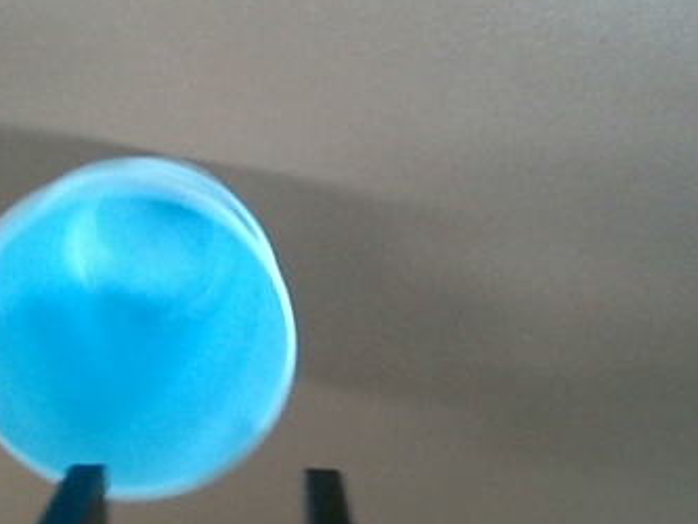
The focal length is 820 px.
- Work out how far the point at [575, 460] is from the camera's viewpoint. Report lengths in cm.
- Approx. 34.3 cm.
- From the camera, how far is the point at [648, 30] (cm)?
- Approx. 29.0 cm.
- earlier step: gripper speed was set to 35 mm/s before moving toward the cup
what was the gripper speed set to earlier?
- 35 mm/s
- Could you work out the distance between the upright paler blue cup @ [124, 328] and the point at [151, 447] (cm)?
- Approx. 6.6 cm.
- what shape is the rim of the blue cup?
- round, like a circle
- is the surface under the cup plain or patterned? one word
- plain
- Estimate how far from the lens the upright paler blue cup @ [124, 328] is. Report lengths in cm.
- Approx. 27.0 cm.
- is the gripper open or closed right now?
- the gripper is open, with its two fingers apart.
